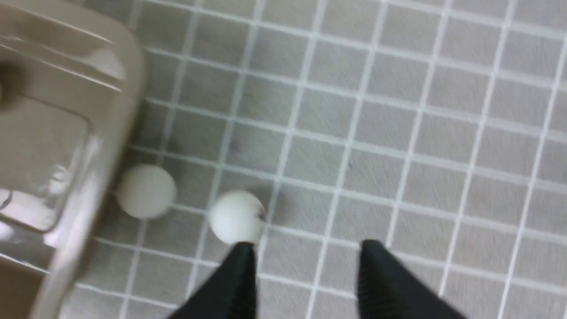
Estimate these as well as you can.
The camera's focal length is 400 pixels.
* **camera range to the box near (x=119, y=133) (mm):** 225
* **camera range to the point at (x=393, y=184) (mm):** 312
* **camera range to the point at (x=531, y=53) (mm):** 311
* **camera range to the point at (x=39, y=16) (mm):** 226
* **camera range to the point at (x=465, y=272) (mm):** 312
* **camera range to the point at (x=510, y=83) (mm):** 311
